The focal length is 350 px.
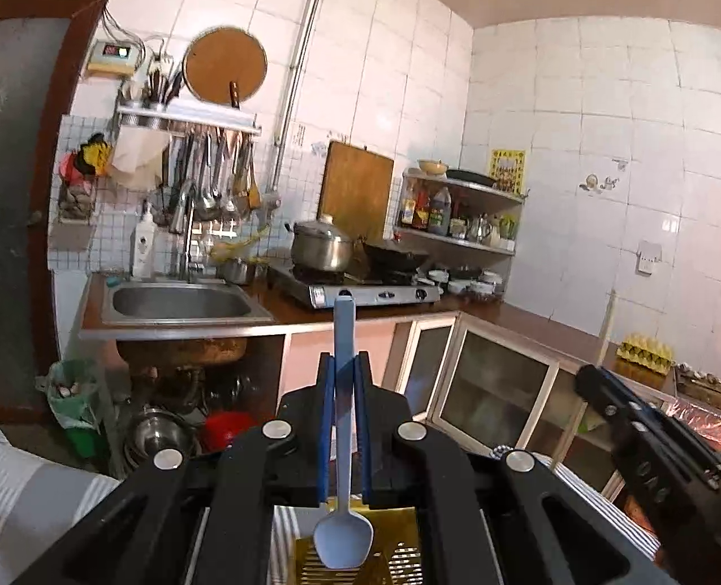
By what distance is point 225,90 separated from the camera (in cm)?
118.6

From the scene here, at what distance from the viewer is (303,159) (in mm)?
1533

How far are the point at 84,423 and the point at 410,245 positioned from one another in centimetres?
190.6

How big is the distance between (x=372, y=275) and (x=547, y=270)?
1064mm

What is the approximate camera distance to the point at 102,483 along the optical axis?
29.6 cm

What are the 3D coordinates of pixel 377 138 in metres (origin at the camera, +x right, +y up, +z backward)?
(0.099, 0.837, -1.769)

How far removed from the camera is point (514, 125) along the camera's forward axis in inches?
75.37

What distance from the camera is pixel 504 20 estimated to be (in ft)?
5.81

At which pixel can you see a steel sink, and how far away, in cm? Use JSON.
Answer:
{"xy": [179, 305], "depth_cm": 101.2}

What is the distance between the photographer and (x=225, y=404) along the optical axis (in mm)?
1328

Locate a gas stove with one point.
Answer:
[359, 290]

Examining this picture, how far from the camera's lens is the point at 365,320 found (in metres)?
1.24

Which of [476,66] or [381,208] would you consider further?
[476,66]

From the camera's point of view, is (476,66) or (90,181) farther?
(476,66)

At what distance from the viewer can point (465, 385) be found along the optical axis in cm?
165.0

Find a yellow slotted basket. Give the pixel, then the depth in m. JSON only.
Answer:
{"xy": [400, 567], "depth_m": 0.231}

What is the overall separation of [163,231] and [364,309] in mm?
850

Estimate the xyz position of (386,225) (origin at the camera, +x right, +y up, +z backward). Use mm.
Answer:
(150, 382, -1973)

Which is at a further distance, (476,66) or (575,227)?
(476,66)

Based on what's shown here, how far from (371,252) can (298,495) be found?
59.67 inches
